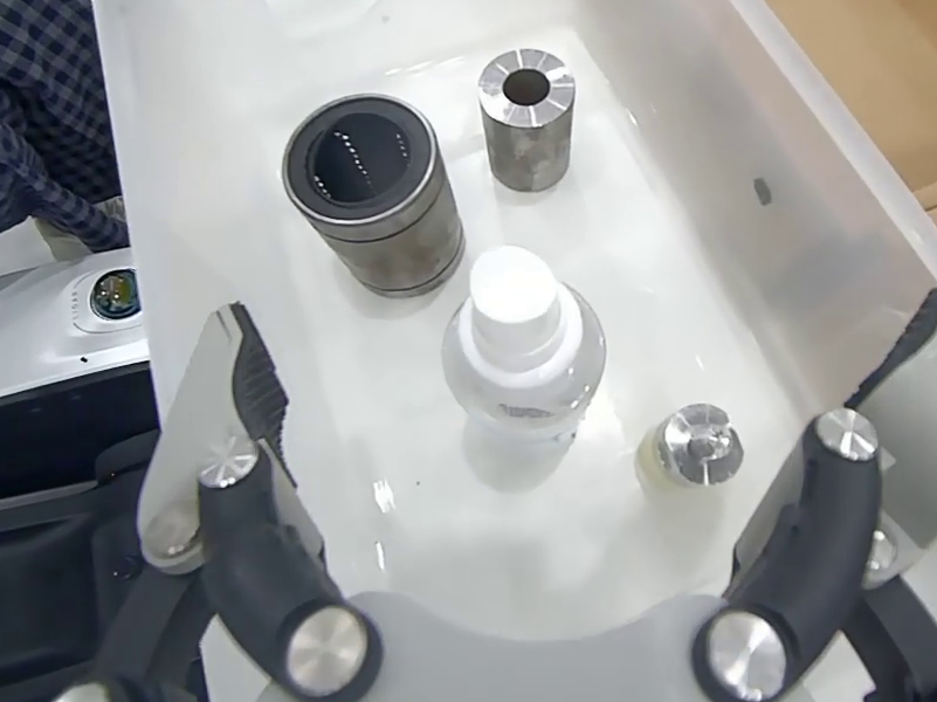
Question: Tell me the width of the grey metal cylinder at (529, 128) in the real world.
Answer: 35 millimetres

Question: I need to know which of the small silver knob at (695, 448) and the grey metal cylinder at (529, 128) is farther from the camera.
Answer: The grey metal cylinder sits farther back.

Question: Teleop here, how wide is the small silver knob at (695, 448) so I can set the jaws?
Answer: Looks like 25 millimetres.

Question: longest dimension the grey metal cylinder at (529, 128)
Answer: Best guess, 60 millimetres.

